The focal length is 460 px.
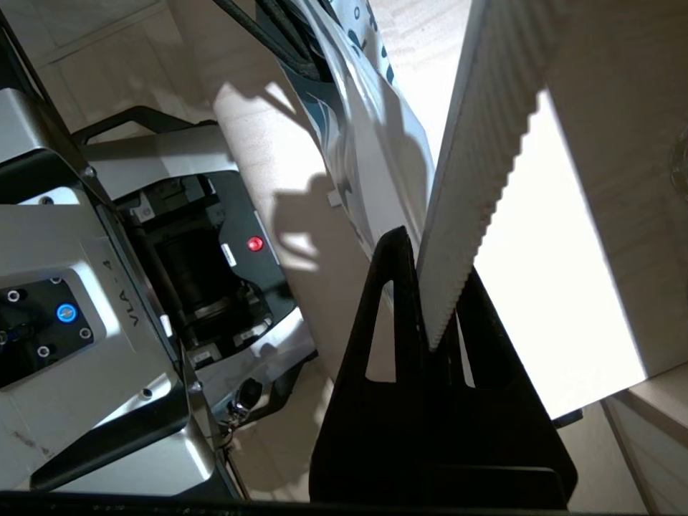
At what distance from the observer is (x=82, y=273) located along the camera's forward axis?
374 millimetres

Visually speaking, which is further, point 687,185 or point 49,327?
point 49,327

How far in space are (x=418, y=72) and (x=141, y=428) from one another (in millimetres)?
368

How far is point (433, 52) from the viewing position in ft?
0.961

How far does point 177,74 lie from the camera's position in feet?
3.379

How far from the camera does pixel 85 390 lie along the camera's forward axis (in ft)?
0.992

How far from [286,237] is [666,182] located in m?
0.259

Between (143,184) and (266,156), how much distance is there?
588mm

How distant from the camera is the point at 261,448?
108.5cm

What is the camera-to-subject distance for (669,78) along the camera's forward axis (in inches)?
11.37

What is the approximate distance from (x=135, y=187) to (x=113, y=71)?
400 mm

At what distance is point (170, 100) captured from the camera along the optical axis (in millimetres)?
1037

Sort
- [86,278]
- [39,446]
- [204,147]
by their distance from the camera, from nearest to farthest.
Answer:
[39,446] → [86,278] → [204,147]

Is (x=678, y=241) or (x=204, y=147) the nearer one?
(x=678, y=241)

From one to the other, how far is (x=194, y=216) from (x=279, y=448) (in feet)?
1.871

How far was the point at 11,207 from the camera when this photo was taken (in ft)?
1.045

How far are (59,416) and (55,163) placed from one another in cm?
22.9

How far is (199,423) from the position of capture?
42.5 cm

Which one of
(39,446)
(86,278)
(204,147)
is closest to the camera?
(39,446)

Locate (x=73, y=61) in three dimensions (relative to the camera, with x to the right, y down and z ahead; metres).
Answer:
(-0.592, -0.432, 1.056)

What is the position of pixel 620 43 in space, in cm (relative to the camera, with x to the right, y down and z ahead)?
(18.1, -14.1, 28.7)

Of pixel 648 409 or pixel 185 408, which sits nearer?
pixel 648 409

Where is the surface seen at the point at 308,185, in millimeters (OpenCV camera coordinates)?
(-23, -48, 303)
